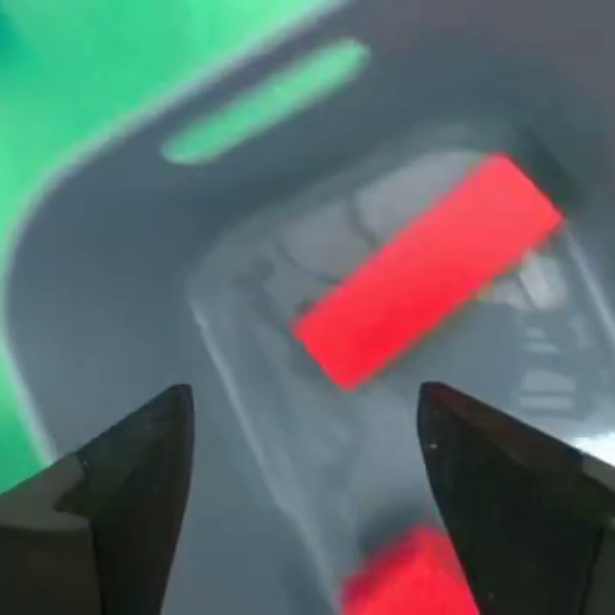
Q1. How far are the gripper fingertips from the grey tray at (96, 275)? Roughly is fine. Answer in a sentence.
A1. The grey tray at (96, 275) lies roughly 0.07 metres from the fingertips.

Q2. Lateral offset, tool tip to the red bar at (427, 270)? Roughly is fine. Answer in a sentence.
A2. To line the gripper up with the red bar at (427, 270), it needs to move 0.04 metres to the right.

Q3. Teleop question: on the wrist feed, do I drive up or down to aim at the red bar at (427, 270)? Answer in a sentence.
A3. To aim directly at the red bar at (427, 270), the end effector must shift, in its own camera frame, up.

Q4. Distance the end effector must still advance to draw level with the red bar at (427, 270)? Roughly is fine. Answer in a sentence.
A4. Along where the gripper points, the separation between its tips and the red bar at (427, 270) is 0.04 metres.

